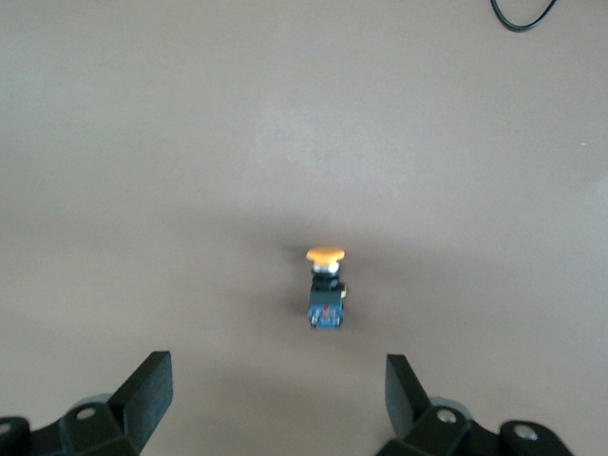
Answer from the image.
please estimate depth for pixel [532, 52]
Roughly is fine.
It's roughly 0.36 m from the lens.

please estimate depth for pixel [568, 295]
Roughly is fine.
It's roughly 0.38 m from the lens.

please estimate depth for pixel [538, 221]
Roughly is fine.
It's roughly 0.37 m from the lens.

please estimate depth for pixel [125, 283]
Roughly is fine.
It's roughly 0.42 m from the lens.

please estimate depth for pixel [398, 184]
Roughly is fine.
It's roughly 0.38 m from the lens.

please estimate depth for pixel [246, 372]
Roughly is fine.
It's roughly 0.42 m from the lens.

